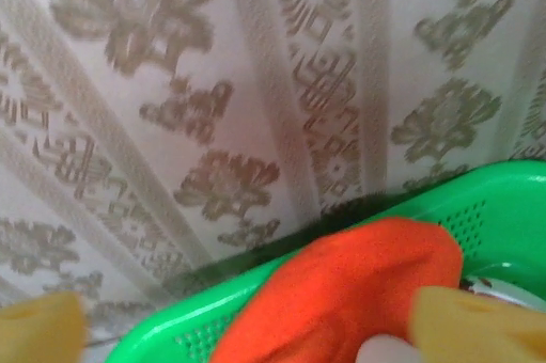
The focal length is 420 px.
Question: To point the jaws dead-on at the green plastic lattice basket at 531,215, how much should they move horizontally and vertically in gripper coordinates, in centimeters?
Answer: 20.9 to the right, 9.8 down

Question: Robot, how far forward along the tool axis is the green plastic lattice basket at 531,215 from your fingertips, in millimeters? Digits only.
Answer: 180

